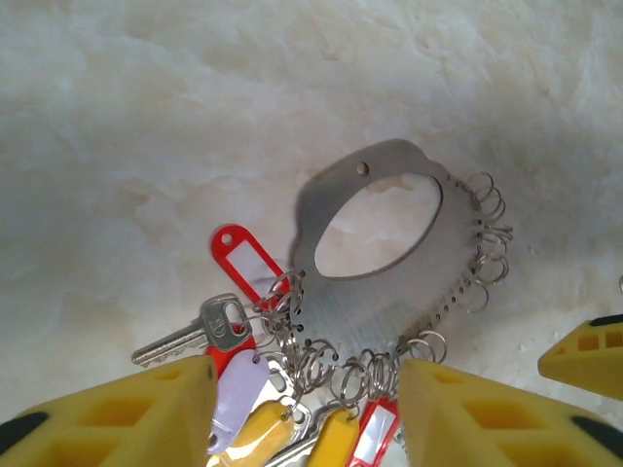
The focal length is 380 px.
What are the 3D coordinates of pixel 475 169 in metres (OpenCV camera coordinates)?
(0.128, -0.051, 0.287)

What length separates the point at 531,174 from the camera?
0.32 metres

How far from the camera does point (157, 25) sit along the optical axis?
0.606ft

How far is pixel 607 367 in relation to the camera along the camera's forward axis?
7.85 inches

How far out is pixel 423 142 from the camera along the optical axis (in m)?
0.26

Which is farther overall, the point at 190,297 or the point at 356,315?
the point at 356,315

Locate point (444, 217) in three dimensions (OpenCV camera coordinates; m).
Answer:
(0.096, -0.013, 0.265)

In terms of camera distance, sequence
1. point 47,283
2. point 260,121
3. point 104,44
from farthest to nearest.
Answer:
point 260,121
point 104,44
point 47,283

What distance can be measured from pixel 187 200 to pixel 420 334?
163mm

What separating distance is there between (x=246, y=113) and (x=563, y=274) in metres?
0.30

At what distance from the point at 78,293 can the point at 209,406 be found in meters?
0.10

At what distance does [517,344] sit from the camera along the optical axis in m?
0.29

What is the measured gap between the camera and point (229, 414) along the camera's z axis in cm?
17.4

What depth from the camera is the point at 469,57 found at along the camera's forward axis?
0.30m

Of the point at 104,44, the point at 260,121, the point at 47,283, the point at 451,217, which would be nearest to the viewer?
the point at 47,283

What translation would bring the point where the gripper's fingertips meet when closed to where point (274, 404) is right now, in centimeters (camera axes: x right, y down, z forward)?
(-1.6, 4.8, 9.3)

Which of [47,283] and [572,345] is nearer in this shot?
[47,283]

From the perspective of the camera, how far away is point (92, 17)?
0.17 meters

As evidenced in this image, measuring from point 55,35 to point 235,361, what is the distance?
0.543ft

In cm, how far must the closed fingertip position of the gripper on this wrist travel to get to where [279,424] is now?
10.7

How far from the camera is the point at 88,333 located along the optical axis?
0.16 meters

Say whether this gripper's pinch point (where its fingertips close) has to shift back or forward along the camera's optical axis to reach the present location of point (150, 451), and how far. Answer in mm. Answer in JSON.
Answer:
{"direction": "back", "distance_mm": 36}

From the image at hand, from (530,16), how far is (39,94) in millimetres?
399

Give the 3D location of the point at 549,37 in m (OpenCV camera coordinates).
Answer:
(0.234, -0.191, 0.362)

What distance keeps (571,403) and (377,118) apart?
285mm

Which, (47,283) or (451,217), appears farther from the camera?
(451,217)

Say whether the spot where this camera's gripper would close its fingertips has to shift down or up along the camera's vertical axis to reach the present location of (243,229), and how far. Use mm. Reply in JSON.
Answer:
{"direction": "up", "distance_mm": 38}
